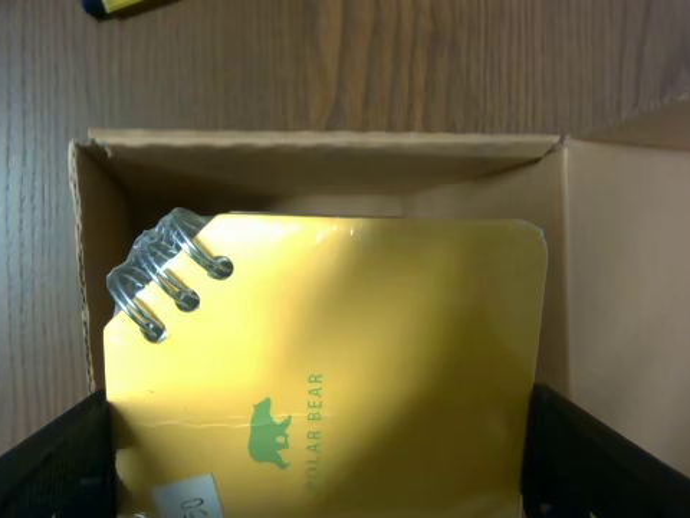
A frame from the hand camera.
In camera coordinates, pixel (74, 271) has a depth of 18.8 centimeters.
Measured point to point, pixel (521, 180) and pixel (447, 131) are 9.5 centimeters apart.
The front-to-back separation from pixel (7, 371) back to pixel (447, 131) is 6.9 centimeters.
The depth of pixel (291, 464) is 8.0 centimeters.
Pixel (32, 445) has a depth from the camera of 6.8 centimeters.
